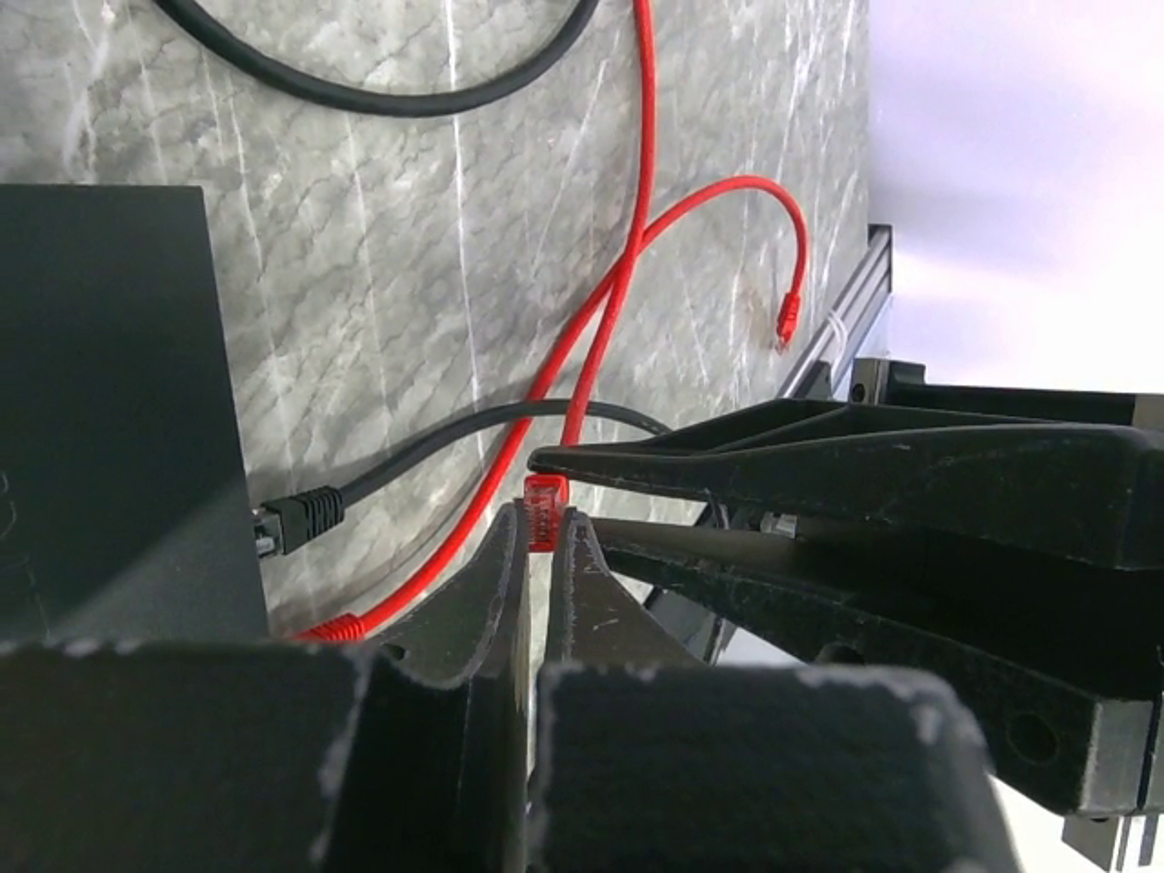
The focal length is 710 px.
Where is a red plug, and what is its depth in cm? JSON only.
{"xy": [548, 491], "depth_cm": 15.4}
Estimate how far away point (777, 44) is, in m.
0.40
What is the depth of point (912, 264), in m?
0.68
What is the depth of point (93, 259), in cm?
13.1
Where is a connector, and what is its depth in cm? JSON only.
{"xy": [288, 522], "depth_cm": 18.8}
